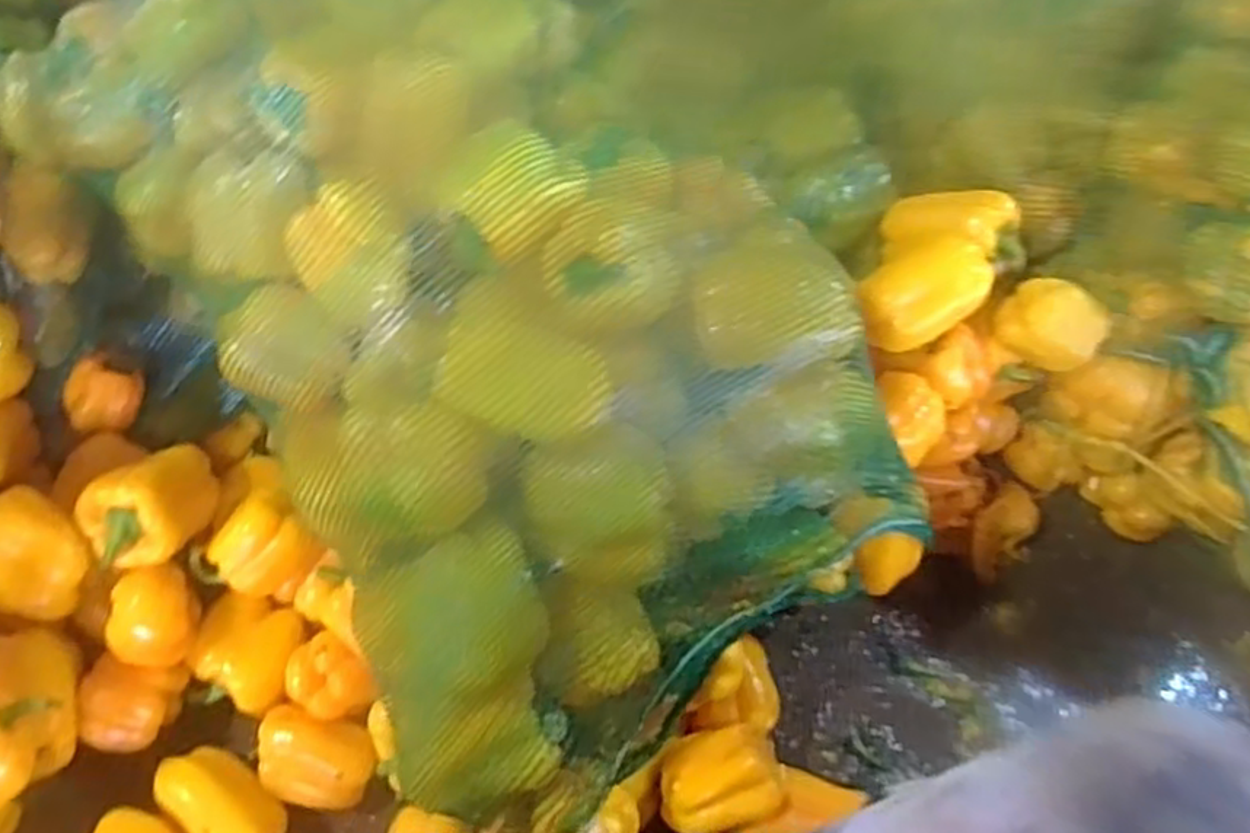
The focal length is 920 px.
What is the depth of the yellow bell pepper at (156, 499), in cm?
75.8
